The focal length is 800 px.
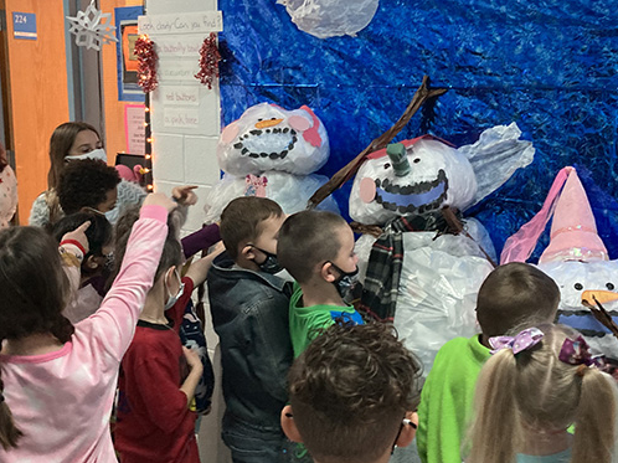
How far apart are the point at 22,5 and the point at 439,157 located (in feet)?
12.2

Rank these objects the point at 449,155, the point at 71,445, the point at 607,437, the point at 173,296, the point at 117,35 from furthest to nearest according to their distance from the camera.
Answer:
the point at 117,35 > the point at 449,155 > the point at 173,296 > the point at 71,445 > the point at 607,437

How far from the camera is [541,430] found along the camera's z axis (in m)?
1.24

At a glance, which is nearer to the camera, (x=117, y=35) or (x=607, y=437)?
(x=607, y=437)

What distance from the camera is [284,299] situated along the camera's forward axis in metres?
2.03

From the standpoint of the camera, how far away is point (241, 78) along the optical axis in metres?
2.96

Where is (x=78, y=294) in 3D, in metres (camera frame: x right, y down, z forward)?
(-0.60, 0.17, 2.08)

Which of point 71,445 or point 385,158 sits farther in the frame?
point 385,158

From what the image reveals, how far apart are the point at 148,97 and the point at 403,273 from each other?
5.15 feet

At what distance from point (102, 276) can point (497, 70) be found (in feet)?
4.13

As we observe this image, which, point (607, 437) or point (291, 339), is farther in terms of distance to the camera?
point (291, 339)

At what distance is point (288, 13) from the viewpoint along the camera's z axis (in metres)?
2.73

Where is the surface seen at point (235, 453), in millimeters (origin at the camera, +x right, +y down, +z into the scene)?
(-196, 591, 2094)

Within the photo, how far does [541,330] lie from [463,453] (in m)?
0.37

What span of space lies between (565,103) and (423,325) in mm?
732

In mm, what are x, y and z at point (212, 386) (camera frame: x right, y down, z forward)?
(-273, 442, 2252)

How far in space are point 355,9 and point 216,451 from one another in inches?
58.3

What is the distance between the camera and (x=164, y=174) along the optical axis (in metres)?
3.22

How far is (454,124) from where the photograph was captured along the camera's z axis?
2441 mm

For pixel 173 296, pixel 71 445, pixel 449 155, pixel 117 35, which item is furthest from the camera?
pixel 117 35

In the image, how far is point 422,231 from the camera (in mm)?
2255

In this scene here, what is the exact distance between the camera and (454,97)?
7.98ft

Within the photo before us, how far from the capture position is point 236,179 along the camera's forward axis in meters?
2.72
